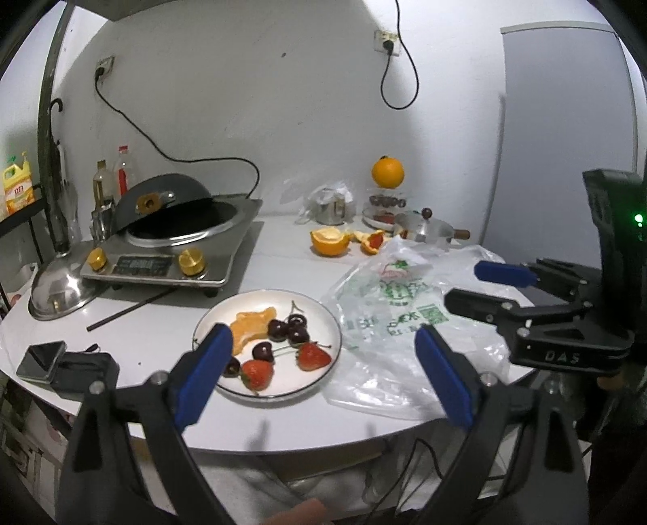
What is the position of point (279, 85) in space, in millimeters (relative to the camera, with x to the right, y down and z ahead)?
(-126, -530, 604)

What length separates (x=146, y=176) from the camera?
63.8 centimetres

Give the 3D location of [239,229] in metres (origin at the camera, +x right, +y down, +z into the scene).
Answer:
(-0.160, -0.061, 0.460)

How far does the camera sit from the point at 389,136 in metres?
0.73

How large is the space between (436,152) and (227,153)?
718 mm

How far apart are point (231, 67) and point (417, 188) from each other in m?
0.76

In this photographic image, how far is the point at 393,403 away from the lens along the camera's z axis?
0.771ft

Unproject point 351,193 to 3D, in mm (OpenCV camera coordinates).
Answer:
(87, -193, 692)

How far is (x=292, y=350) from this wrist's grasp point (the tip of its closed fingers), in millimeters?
187

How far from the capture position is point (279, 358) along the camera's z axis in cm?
28.4

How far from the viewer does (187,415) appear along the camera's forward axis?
0.07 meters

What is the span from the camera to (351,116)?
2.241ft

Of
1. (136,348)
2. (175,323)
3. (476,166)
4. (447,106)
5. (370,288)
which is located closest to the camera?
(136,348)

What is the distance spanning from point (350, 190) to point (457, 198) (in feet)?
1.64

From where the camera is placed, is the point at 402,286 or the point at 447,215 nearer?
the point at 402,286

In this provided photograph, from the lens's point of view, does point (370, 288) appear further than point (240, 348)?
Yes

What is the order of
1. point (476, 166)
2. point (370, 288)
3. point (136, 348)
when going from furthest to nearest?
point (476, 166), point (370, 288), point (136, 348)

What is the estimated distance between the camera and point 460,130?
2.432 feet

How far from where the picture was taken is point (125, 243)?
37.3cm

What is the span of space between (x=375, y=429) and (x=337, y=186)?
0.61 metres

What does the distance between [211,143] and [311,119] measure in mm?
320

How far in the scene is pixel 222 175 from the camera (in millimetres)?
702

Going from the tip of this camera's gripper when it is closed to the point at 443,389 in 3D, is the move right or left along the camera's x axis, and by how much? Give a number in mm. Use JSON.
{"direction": "right", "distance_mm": 48}

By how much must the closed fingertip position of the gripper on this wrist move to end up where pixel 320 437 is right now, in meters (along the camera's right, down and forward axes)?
(0.000, 0.142, 0.071)

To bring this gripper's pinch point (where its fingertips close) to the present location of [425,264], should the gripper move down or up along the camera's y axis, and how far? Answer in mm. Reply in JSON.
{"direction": "up", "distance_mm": 27}

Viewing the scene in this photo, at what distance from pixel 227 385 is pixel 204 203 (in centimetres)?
46.6

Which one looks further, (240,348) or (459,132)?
(459,132)
